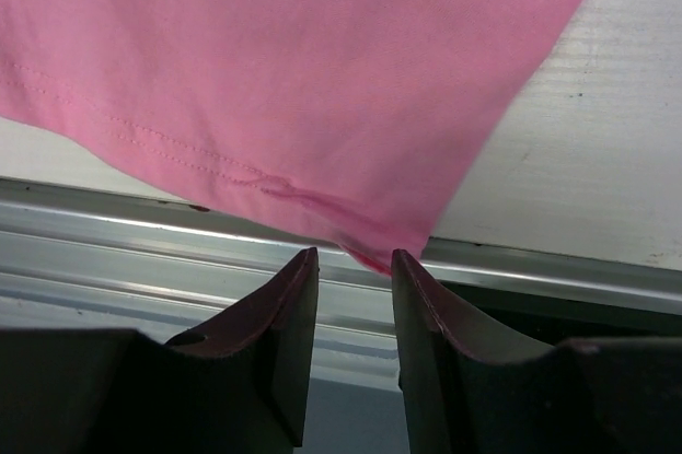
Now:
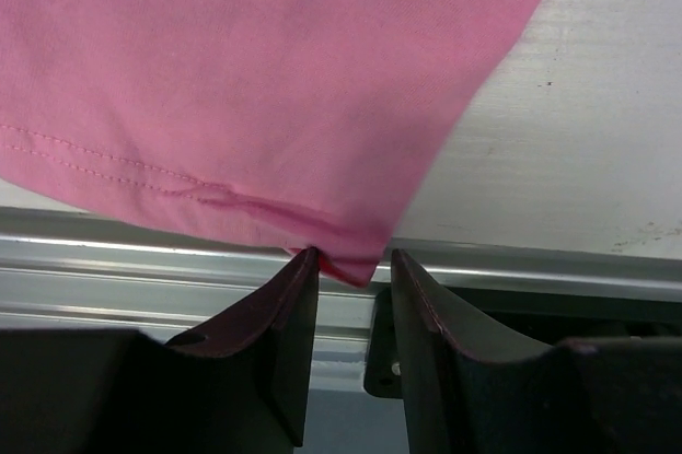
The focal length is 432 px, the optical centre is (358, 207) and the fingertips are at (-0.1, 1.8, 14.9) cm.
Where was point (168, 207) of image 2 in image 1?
[235, 194]
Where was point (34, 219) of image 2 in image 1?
[125, 203]
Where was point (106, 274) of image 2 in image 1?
[175, 256]
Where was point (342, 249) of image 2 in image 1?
[384, 244]
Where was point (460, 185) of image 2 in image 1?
[496, 188]
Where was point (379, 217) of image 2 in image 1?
[419, 215]
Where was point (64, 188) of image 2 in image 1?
[153, 173]
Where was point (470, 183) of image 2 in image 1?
[505, 186]
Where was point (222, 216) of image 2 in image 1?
[280, 205]
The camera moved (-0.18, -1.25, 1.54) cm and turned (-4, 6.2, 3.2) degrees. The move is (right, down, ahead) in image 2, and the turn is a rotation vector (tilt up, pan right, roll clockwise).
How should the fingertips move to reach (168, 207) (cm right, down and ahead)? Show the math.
Match in image 1: (235, 194)
Lens distortion: small
Without the rotation = (235, 194) rotated by (4, -6.2, -3.2) degrees = (181, 171)
Parallax in y = 171 - 207 = -36 px
Pixels from centre = 171 - 207 = -36 px
Depth = (focal length * move down - pixels from centre * move ahead) / parallax = (432 * (-1.25) - (-36) * 1.54) / (-36) = (-540 - (-55.44)) / (-36) = -484.56 / (-36) = 13.5 cm
Right of the camera = (x - centre x) * depth / focal length = (168 - 358) * 13.5 / 432 = -5.9 cm
Down from the camera = (y - centre y) * depth / focal length = (207 - 207) * 13.5 / 432 = 0.0 cm
Offset = (right, down, depth) - fingertips = (-5.9, 0.0, 13.5) - (-0.1, 1.8, 14.9) = (-5.8, -1.8, -1.4) cm
Would the fingertips close on that exact spot? no
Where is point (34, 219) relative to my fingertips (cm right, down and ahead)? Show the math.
Match in image 1: (125, 203)
Lens distortion: small
Without the rotation = (125, 203) rotated by (4, -6.2, -3.2) degrees = (59, 187)
Parallax in y = 187 - 219 = -32 px
Pixels from centre = 187 - 207 = -20 px
Depth = (focal length * move down - pixels from centre * move ahead) / parallax = (432 * (-1.25) - (-20) * 1.54) / (-32) = (-540 - (-30.8)) / (-32) = -509.2 / (-32) = 15.9 cm
Right of the camera: about -12.1 cm
Down from the camera: about 0.5 cm
Offset = (right, down, depth) - fingertips = (-12.1, 0.5, 15.9) - (-0.1, 1.8, 14.9) = (-12.0, -1.3, 1.0) cm
Would the fingertips close on that exact spot? no
